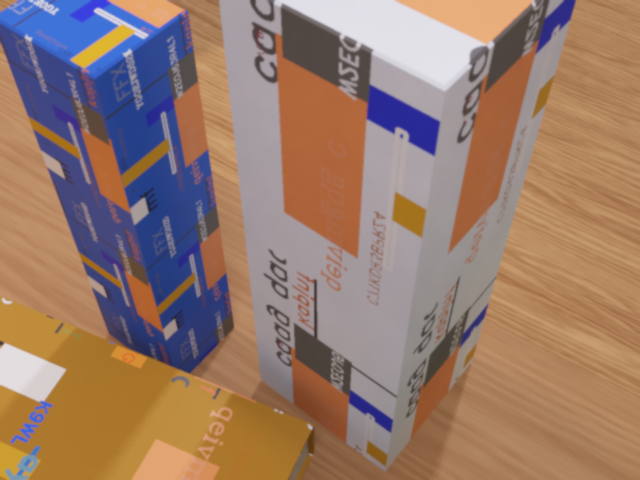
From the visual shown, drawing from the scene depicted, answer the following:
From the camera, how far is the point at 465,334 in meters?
0.346

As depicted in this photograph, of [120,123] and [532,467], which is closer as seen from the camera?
[120,123]

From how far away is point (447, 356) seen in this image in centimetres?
33.9

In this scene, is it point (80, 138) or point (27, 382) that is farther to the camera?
point (27, 382)

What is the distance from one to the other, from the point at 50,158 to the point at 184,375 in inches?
4.32

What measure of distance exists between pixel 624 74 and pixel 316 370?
1592mm

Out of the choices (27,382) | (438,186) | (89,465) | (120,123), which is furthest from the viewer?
(27,382)

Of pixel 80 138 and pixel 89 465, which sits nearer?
pixel 80 138

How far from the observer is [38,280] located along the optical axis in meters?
0.419

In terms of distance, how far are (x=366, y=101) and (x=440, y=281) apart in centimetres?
8.2

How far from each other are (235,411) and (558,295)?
1.143 m

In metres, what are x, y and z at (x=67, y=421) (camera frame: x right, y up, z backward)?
(-0.103, -0.074, -0.343)

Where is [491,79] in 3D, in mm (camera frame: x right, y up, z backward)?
(43, 40, -210)

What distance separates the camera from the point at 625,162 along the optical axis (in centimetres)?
159.0

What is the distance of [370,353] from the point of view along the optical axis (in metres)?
0.295

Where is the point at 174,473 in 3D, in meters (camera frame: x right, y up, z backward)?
(-0.057, -0.091, -0.329)

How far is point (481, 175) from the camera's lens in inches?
9.68

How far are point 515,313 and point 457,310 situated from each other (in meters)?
1.108

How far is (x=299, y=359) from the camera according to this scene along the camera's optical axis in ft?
1.115

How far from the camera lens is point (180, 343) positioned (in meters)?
0.363

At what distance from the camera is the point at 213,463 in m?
0.332

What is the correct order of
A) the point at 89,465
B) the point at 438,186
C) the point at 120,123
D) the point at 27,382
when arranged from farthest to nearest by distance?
the point at 27,382 > the point at 89,465 > the point at 120,123 > the point at 438,186

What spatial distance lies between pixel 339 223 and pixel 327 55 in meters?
0.062
